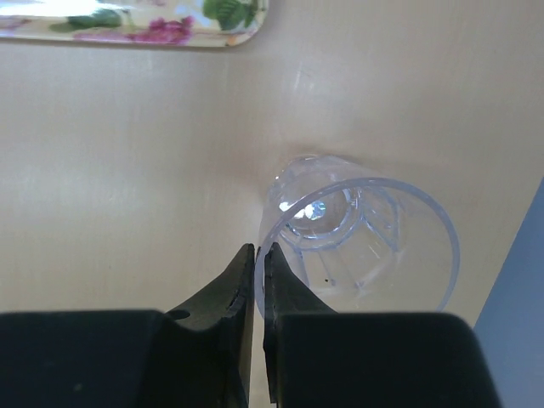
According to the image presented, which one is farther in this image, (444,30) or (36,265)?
(36,265)

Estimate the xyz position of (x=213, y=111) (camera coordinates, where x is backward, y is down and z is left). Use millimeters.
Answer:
(-208, -59, 37)

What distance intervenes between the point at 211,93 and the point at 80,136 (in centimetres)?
8.7

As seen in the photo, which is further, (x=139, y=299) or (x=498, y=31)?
(x=139, y=299)

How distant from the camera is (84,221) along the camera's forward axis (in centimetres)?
22.8

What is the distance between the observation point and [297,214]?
0.716ft

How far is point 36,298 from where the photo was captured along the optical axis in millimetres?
246

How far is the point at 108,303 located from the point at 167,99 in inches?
6.21

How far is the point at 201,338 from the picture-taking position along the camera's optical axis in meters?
0.044

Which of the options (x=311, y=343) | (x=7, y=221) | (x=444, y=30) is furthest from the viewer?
(x=7, y=221)

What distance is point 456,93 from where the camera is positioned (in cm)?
21.1

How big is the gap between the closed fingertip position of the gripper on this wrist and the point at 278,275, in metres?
0.048

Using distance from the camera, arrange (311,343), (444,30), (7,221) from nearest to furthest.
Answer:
(311,343)
(444,30)
(7,221)

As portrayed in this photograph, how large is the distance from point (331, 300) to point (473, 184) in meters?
0.127

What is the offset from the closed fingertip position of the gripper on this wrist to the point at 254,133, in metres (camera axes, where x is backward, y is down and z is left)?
(-0.064, -0.066, 0.007)

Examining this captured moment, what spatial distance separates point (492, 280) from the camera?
260 millimetres

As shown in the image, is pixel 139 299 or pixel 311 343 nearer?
pixel 311 343

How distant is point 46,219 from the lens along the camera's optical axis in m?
0.226

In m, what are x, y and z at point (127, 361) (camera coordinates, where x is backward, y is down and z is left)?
(-0.031, 0.014, 0.014)

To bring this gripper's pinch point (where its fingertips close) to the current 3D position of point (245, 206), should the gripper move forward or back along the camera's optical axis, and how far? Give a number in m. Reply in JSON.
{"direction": "forward", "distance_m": 0.081}

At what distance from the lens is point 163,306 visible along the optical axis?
0.253m

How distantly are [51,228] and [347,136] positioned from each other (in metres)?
0.209

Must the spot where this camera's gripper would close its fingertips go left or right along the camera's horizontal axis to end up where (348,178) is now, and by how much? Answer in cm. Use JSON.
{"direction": "right", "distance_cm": 5.4}

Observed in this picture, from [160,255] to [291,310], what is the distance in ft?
0.604

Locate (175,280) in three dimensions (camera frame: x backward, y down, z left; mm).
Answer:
(-247, 55, 72)

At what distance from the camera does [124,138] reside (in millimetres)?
211

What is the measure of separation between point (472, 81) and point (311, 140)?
10.7 centimetres
